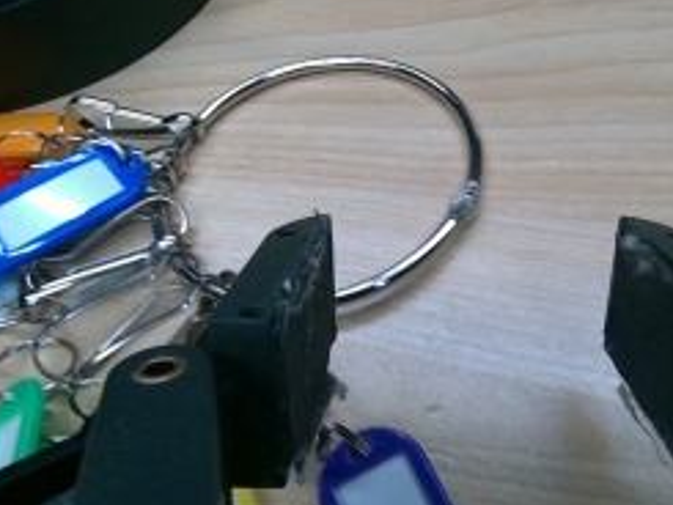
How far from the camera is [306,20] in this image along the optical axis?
7.85 inches

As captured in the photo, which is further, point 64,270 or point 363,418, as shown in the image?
point 64,270

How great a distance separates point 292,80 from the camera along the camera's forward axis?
18.4cm

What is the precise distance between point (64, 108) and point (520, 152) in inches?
5.06

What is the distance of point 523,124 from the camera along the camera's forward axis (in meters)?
0.16

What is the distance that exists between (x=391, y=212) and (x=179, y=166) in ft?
0.20

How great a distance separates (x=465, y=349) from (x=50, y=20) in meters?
0.15

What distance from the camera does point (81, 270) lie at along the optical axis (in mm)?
150

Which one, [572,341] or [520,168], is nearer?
[572,341]

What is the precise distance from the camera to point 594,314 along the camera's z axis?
0.12 m

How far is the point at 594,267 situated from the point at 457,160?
4.6cm

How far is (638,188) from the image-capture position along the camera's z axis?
139mm

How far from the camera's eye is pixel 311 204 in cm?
15.6

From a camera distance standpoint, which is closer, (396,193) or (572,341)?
(572,341)

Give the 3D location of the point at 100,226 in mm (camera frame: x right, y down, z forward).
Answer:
(-56, -6, 154)

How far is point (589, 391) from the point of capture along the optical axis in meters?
0.12

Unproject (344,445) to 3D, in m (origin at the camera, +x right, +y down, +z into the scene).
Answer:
(0.002, 0.037, 0.115)
